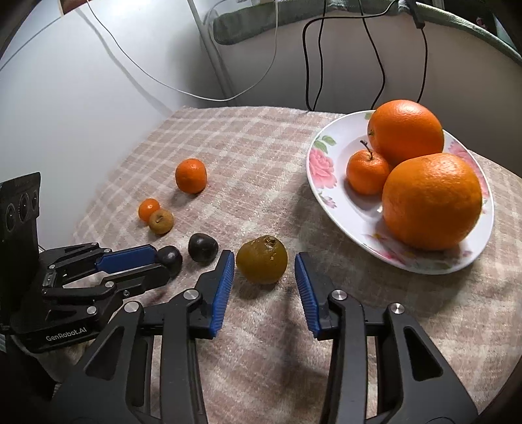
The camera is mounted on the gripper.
Tell me how wide the yellow-brown pear-like fruit @ column 262, row 259 is.
About 3.4 cm
What's the 3D distance the shallow white floral plate @ column 322, row 166 to the yellow-brown pear-like fruit @ column 262, row 259?
About 8.8 cm
what depth is the shallow white floral plate @ column 322, row 166 at
About 15.5 cm
